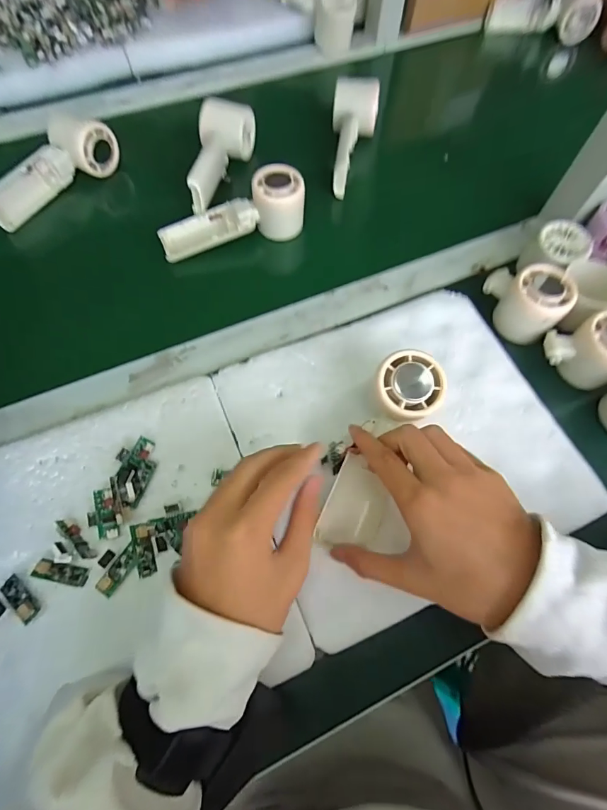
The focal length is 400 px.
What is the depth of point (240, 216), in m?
0.418
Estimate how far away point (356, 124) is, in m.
0.480
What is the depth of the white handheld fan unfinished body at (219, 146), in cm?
46.8
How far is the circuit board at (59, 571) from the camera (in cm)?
29.4
